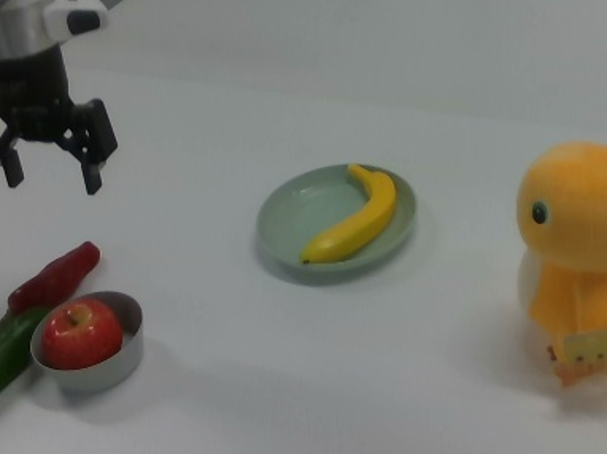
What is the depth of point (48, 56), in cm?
93.7
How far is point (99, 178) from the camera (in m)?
1.013
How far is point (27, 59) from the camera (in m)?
0.933
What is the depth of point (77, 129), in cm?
99.8
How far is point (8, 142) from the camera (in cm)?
99.5
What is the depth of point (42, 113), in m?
0.972
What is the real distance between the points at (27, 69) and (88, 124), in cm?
8.0
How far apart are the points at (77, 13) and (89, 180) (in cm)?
17.8
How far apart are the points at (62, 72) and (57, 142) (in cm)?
7.2
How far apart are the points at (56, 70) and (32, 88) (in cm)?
3.0
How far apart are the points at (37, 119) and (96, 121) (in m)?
0.058
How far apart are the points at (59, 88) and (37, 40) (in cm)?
6.2
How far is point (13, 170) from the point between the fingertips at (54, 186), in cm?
4.7
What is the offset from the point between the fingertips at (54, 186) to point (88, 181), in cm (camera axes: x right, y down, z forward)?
4.3, -0.6, -2.9
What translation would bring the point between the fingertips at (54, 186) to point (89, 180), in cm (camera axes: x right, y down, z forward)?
4.5, -0.8, -2.8
